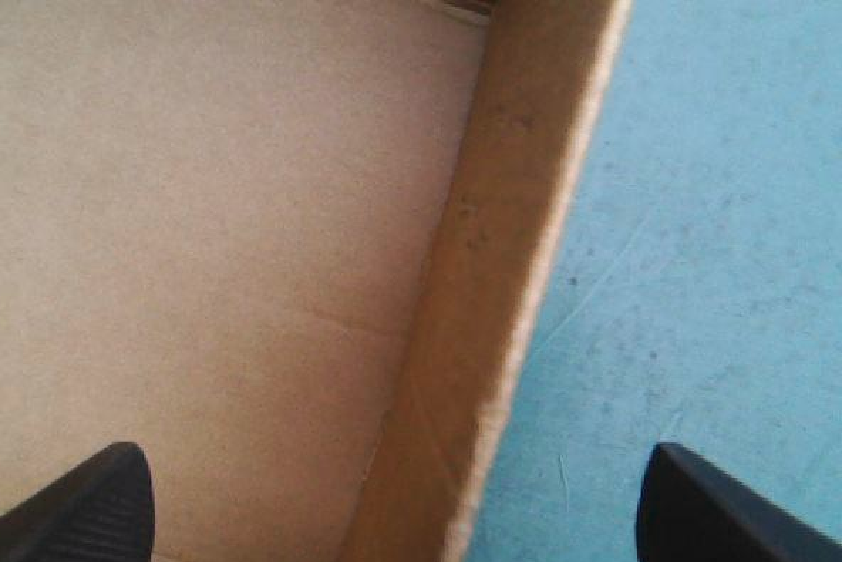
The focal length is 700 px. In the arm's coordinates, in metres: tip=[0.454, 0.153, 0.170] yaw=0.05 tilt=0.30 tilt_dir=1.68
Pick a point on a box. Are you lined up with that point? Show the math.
Box: at (192, 263)
Going straight down, the gripper lands at: (394, 420)
Gap right in the image ~ -0.059 m
Gap up in the image ~ 0.039 m
Image right, in the arm's axes = (cos(yaw), sin(yaw)) = (cos(0.05), sin(0.05)) = (0.999, 0.050)
Image up, in the arm's axes = (-sin(yaw), cos(yaw)) = (-0.050, 0.999)
Move = gap right * image right + gap up * image up = -0.059 * (0.999, 0.050) + 0.039 * (-0.050, 0.999) = (-0.061, 0.036) m
Target = tip + move = (0.454, 0.153) + (-0.061, 0.036) = (0.393, 0.189) m
Distance to move = sqrt((-0.061)**2 + 0.036**2) = 0.071 m
Lined up (within 0.02 m)? 0.071 >= 0.02, so no
